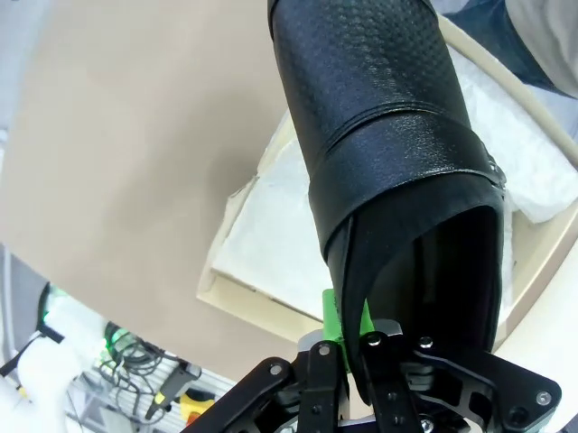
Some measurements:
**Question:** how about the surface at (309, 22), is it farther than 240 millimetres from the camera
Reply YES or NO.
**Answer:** NO

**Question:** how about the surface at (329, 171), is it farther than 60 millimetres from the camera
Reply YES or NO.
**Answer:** YES

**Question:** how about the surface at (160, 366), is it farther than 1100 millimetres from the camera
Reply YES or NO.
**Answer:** NO

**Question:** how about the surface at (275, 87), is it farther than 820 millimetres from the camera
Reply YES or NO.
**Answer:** NO

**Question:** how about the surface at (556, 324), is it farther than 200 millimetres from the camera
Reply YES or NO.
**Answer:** YES

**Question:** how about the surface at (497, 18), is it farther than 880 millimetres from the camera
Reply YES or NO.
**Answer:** NO

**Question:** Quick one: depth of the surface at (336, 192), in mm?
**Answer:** 100

